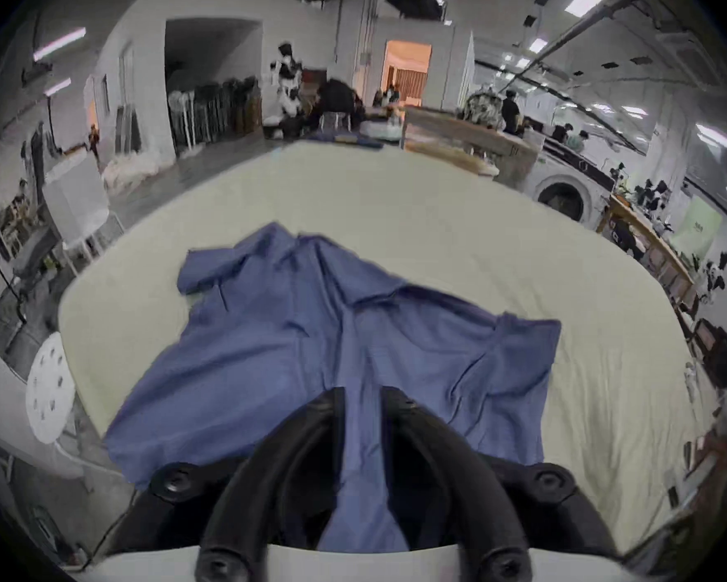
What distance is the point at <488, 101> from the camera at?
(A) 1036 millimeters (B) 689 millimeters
(A)
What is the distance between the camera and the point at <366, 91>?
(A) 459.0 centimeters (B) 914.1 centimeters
(A)
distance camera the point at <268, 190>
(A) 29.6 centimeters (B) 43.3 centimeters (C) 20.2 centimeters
(B)
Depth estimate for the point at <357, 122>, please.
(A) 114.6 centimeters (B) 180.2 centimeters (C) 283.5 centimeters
(C)
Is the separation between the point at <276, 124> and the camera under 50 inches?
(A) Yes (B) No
(B)
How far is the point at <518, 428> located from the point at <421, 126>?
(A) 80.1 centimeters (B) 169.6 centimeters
(B)
